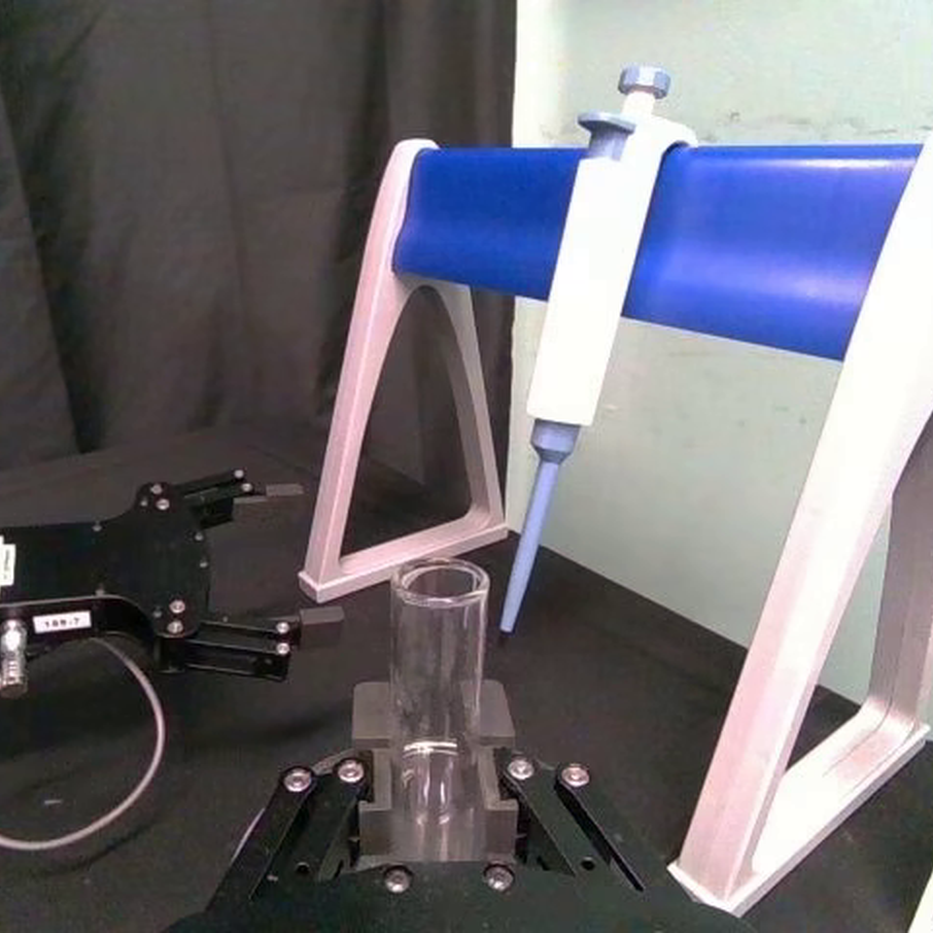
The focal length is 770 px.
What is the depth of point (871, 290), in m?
0.24
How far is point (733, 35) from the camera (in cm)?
62.8
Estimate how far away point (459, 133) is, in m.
0.77
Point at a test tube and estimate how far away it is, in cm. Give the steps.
Position in the image: (438, 621)
Edge pixels: (390, 708), (478, 710)
Size in pixels = √((478 − 390)² + (710 − 708)²) = 88 px
Real size ≈ 1.6 cm
Depth = focal length × real size / size in pixels = 770 × 1.6 / 88 = 14.0 cm
